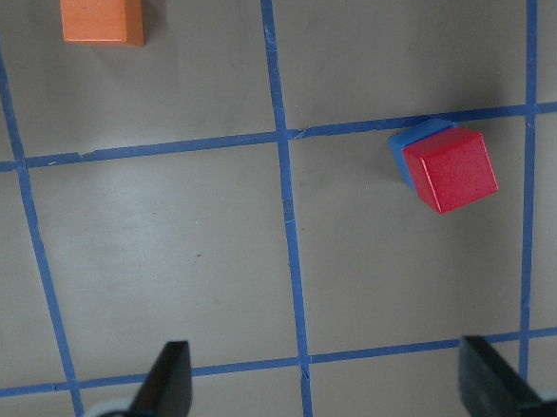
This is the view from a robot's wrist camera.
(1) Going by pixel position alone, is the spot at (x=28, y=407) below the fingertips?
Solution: yes
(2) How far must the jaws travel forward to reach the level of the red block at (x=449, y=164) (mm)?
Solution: 177 millimetres
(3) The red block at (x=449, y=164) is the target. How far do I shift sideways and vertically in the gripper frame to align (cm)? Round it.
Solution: right 11 centimetres, up 6 centimetres
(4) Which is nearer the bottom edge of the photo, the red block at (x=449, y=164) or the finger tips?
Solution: the finger tips
